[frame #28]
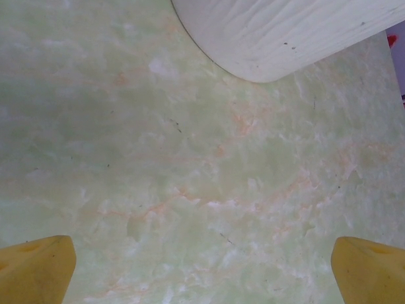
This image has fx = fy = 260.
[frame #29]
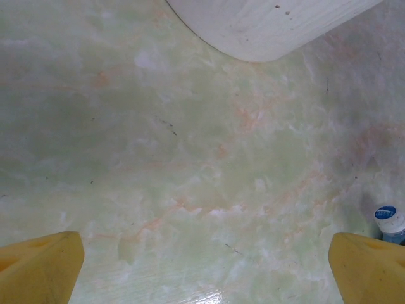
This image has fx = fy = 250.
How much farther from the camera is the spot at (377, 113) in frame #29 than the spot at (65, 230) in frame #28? 0.218 meters
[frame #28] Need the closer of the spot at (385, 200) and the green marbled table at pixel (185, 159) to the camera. The green marbled table at pixel (185, 159)
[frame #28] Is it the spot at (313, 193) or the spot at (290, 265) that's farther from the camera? The spot at (313, 193)
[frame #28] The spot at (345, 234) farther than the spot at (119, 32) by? 0.128 meters
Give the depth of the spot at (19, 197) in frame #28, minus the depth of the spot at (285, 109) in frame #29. -0.121 meters
